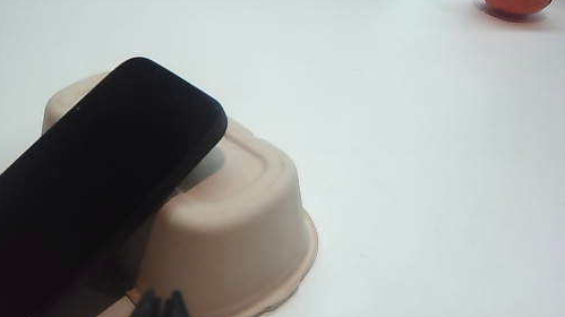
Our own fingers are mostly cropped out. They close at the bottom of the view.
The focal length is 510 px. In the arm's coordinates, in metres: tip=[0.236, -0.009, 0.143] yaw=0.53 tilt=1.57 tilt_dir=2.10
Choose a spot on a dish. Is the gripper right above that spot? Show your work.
Dish: at (240, 239)
Where the gripper would land: below the picture
Offset right in the picture ≈ 0.024 m
Offset up in the picture ≈ 0.106 m
Picture right, in the arm's axes = (cos(yaw), sin(yaw)) = (cos(0.53), sin(0.53)) = (0.863, 0.506)
Picture up, in the arm's axes = (-sin(yaw), cos(yaw)) = (-0.506, 0.863)
Move = offset right × picture right + offset up × picture up = 0.024 × (0.863, 0.506) + 0.106 × (-0.506, 0.863) = (-0.033, 0.104) m
Goal = tip + move = (0.236, -0.009) + (-0.033, 0.104) = (0.203, 0.095) m
Length of the move = √((-0.033)² + 0.104²) = 0.109 m
Lined up (within 0.02 m)? 0.109 ≥ 0.02, so no
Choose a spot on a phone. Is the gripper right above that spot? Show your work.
Phone: at (66, 216)
Where the gripper would land: below the picture
Offset right in the picture ≈ -0.055 m
Offset up in the picture ≈ 0.111 m
Picture right, in the arm's axes = (cos(yaw), sin(yaw)) = (cos(0.53), sin(0.53)) = (0.863, 0.506)
Picture up, in the arm's axes = (-sin(yaw), cos(yaw)) = (-0.506, 0.863)
Move = offset right × picture right + offset up × picture up = -0.055 × (0.863, 0.506) + 0.111 × (-0.506, 0.863) = (-0.104, 0.068) m
Goal = tip + move = (0.236, -0.009) + (-0.104, 0.068) = (0.132, 0.059) m
Length of the move = √((-0.104)² + 0.068²) = 0.124 m
Lined up (within 0.02 m)? 0.124 ≥ 0.02, so no
